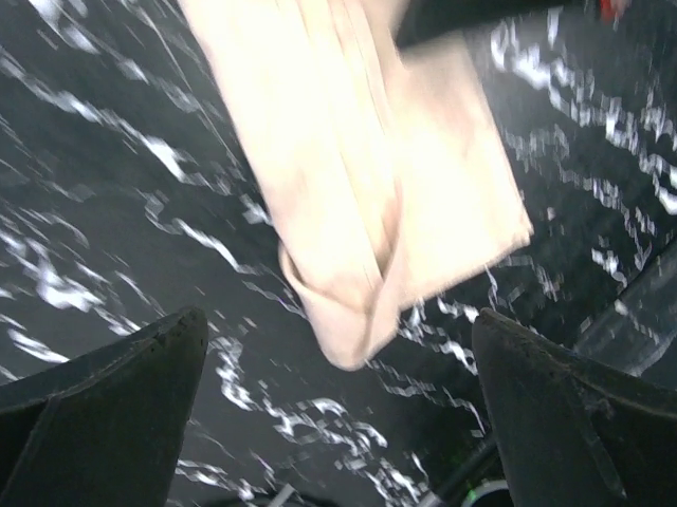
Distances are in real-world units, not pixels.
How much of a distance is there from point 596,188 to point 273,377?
288mm

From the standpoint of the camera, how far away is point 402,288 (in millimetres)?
327

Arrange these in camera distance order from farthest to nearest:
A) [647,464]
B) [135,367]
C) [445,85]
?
[445,85] > [135,367] > [647,464]

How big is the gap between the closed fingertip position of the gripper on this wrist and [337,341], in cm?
18.2

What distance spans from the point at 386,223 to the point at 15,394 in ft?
0.845

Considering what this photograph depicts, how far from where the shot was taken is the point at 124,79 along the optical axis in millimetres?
286

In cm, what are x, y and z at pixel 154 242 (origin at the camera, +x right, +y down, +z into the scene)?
(-12.8, -0.8, 32.1)

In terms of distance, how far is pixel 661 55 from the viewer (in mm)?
309

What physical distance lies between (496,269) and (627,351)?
0.154 m

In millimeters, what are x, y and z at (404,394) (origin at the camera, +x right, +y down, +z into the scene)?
(56, 119, 384)

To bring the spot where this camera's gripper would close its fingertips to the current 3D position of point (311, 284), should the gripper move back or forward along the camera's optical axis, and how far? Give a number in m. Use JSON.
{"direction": "forward", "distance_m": 0.166}

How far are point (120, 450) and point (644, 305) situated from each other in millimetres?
416

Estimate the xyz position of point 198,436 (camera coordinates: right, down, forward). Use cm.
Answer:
(-11.7, 15.3, 38.0)

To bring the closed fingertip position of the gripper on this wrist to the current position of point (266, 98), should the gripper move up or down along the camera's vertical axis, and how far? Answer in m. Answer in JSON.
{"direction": "up", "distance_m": 0.112}

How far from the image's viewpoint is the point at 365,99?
0.289m

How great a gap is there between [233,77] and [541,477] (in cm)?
25.3

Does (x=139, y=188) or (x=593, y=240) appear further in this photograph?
(x=593, y=240)

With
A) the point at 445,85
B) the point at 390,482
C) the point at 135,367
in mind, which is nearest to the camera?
the point at 135,367

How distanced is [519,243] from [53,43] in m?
0.338

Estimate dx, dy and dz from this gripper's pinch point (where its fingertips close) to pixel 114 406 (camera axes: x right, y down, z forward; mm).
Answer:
(-43, 10, -61)

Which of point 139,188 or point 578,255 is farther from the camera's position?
point 578,255

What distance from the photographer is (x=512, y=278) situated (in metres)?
0.356

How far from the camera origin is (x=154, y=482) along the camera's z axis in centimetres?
10.6

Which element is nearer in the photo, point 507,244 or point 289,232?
point 289,232

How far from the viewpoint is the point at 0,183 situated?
299mm

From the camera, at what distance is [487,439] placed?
41.3 centimetres

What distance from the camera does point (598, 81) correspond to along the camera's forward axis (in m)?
0.312
